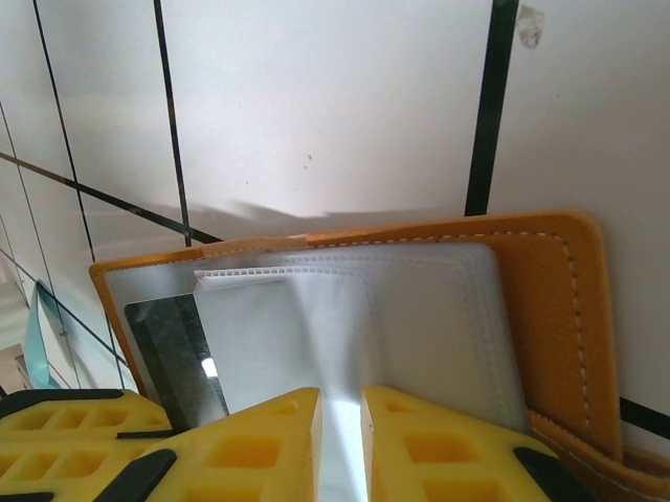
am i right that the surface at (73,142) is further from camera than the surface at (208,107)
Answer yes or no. yes
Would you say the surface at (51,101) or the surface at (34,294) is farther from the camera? the surface at (34,294)
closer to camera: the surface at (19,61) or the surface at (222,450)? the surface at (222,450)
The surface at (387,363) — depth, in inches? around 3.4 in
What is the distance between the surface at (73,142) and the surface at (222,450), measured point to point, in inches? around 7.0 in
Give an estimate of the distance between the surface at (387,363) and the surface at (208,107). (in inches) around 3.3 in
